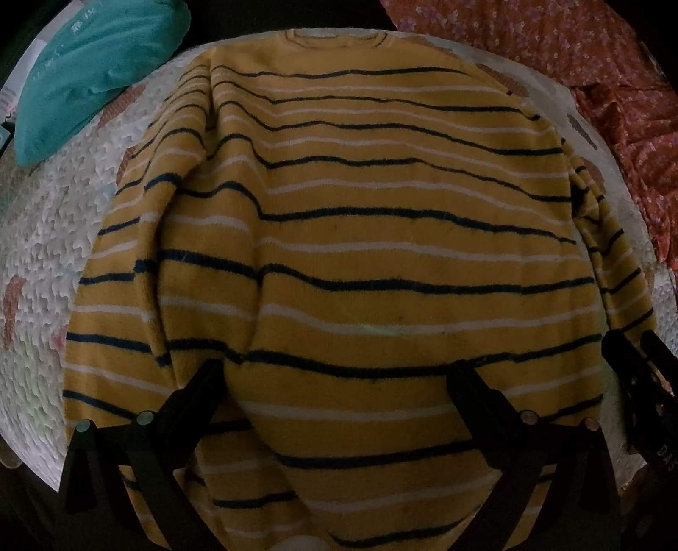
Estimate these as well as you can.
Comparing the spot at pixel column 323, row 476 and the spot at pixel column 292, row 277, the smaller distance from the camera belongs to the spot at pixel column 323, row 476.
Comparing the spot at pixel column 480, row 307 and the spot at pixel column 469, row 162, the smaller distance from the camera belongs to the spot at pixel column 480, row 307.
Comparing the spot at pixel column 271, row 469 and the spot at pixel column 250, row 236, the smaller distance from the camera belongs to the spot at pixel column 271, row 469.
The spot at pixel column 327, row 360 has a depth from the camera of 0.113 m.
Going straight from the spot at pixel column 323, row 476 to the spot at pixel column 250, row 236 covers 0.116 m.
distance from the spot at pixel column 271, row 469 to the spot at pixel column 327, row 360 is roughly 0.058 m
